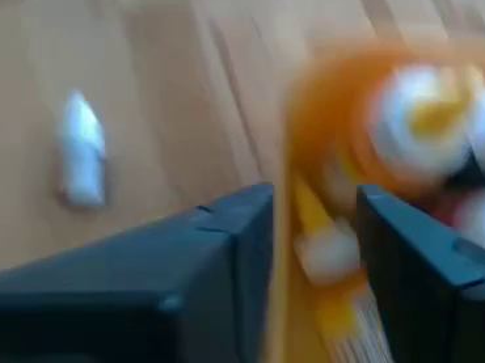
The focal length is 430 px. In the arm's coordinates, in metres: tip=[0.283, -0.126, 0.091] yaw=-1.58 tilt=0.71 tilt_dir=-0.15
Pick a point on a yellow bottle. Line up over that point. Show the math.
Yellow bottle: at (315, 235)
Going straight down, the gripper lands at: (277, 235)
Gap right in the image ≈ 0.011 m
Gap up in the image ≈ -0.004 m
Image right, in the arm's axes = (cos(yaw), sin(yaw)) = (cos(-1.58), sin(-1.58)) = (-0.009, -1.000)
Image up, in the arm's axes = (-sin(yaw), cos(yaw)) = (1.000, -0.009)
Move = gap right × image right + gap up × image up = 0.011 × (-0.009, -1.000) + (-0.004) × (1.000, -0.009) = (-0.004, -0.011) m
Target = tip + move = (0.283, -0.126) + (-0.004, -0.011) = (0.279, -0.137) m
Length of the move = √((-0.004)² + (-0.011)²) = 0.012 m
Lined up to begin with (within 0.02 m)? 0.012 < 0.02, so yes
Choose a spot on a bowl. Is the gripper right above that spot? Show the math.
Bowl: at (299, 100)
Going straight down, the gripper lands at: (277, 235)
Gap right in the image ≈ 0.000 m
Gap up in the image ≈ 0.042 m
Image right, in the arm's axes = (cos(yaw), sin(yaw)) = (cos(-1.58), sin(-1.58)) = (-0.009, -1.000)
Image up, in the arm's axes = (-sin(yaw), cos(yaw)) = (1.000, -0.009)
Move = gap right × image right + gap up × image up = 0.000 × (-0.009, -1.000) + 0.042 × (1.000, -0.009) = (0.042, 0.000) m
Target = tip + move = (0.283, -0.126) + (0.042, 0.000) = (0.325, -0.126) m
Length of the move = √(0.042² + 0.000²) = 0.042 m
Lined up (within 0.02 m)? 0.042 ≥ 0.02, so no
